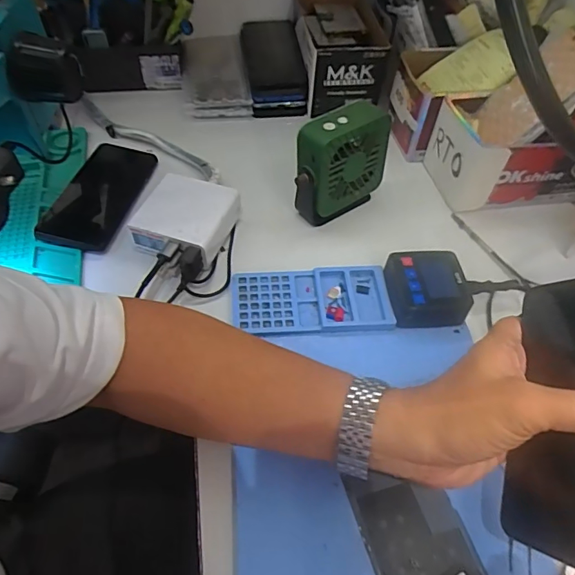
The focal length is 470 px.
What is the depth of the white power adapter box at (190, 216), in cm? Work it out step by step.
Endpoints: (141, 205), (229, 233)
Physical size ~ 9.6 cm
Size in the image = sqrt((229 - 141)**2 + (233 - 205)**2) = 92 px
Distance from the camera = focal length * physical size / size in the image = 470 * 9.6 / 92 = 49.0 cm
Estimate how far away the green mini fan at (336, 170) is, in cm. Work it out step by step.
Endpoints: (342, 105), (342, 215)
Physical size ~ 11.7 cm
Size in the image = 215 - 105 = 110 px
Distance from the camera = focal length * physical size / size in the image = 470 * 11.7 / 110 = 50.0 cm
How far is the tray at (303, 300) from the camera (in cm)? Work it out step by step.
Endpoints: (231, 306), (388, 295)
Physical size ~ 15.0 cm
Size in the image = sqrt((388 - 231)**2 + (306 - 295)**2) = 157 px
Distance from the camera = focal length * physical size / size in the image = 470 * 15.0 / 157 = 44.9 cm
